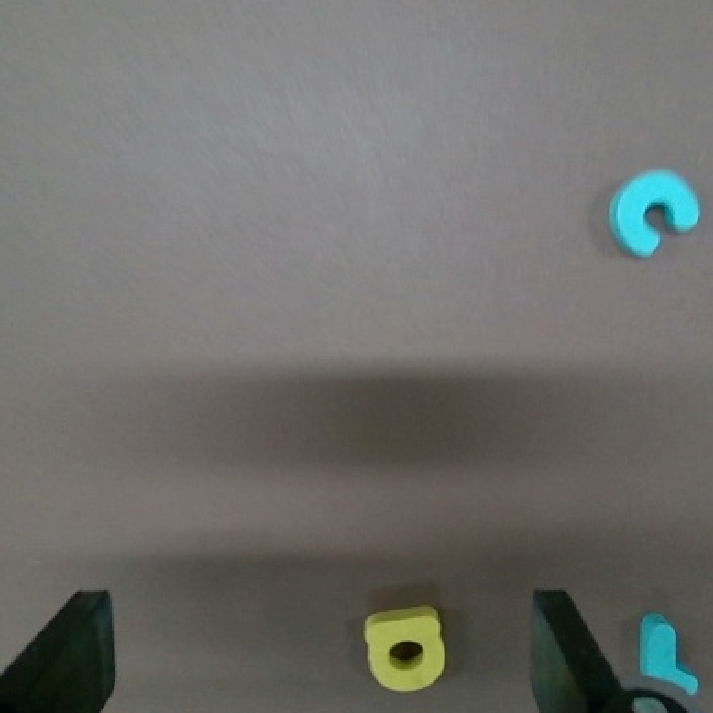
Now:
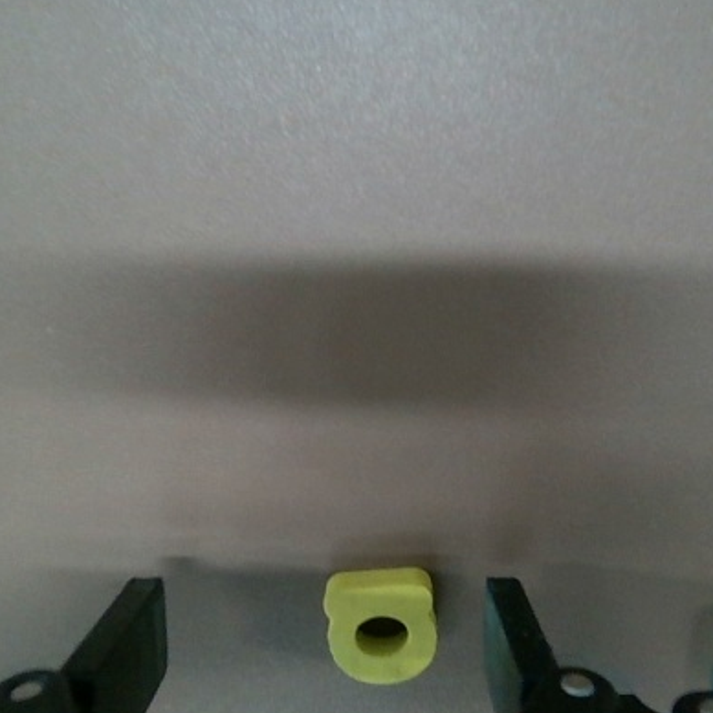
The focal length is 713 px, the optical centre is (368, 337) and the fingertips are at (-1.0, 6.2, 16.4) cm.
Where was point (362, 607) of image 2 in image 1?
[392, 635]
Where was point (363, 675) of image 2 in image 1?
[395, 685]
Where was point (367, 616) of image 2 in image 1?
[396, 641]
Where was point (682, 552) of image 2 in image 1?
[606, 579]
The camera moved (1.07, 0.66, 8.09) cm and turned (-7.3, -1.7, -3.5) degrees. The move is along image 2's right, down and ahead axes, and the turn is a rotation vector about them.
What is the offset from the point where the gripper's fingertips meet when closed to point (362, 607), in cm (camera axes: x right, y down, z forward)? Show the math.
Match in image 1: (392, 635)
Lens distortion: small
Without the rotation = (392, 635) rotated by (7.3, 1.7, 3.5) degrees = (397, 535)
Parallax in y = 535 - 607 = -72 px
Pixels from centre = 535 - 337 = 198 px
Depth = (focal length * move down - pixels from centre * move ahead) / parallax = (713 * 0.66 - 198 * 8.09) / (-72) = (470.58 - 1601.82) / (-72) = -1131.24 / (-72) = 15.7 cm
Right of the camera = (x - centre x) * depth / focal length = (362 - 368) * 15.7 / 713 = -0.1 cm
Down from the camera = (y - centre y) * depth / focal length = (607 - 337) * 15.7 / 713 = 5.9 cm
Offset = (right, down, depth) - fingertips = (-0.1, 5.9, 15.7) - (-1.0, 6.2, 16.4) = (0.9, -0.3, -0.7) cm
Between the fingers? yes
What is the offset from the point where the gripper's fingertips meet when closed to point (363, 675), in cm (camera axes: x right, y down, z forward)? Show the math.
Match in image 1: (395, 685)
Lens distortion: small
Without the rotation = (395, 685) rotated by (7.3, 1.7, 3.5) degrees = (397, 580)
Parallax in y = 580 - 675 = -95 px
Pixels from centre = 580 - 337 = 243 px
Depth = (focal length * move down - pixels from centre * move ahead) / parallax = (713 * 0.66 - 243 * 8.09) / (-95) = (470.58 - 1965.87) / (-95) = -1495.29 / (-95) = 15.7 cm
Right of the camera = (x - centre x) * depth / focal length = (363 - 368) * 15.7 / 713 = -0.1 cm
Down from the camera = (y - centre y) * depth / focal length = (675 - 337) * 15.7 / 713 = 7.4 cm
Offset = (right, down, depth) - fingertips = (-0.1, 7.4, 15.7) - (-1.0, 6.2, 16.4) = (0.9, 1.2, -0.7) cm
Between the fingers? maybe
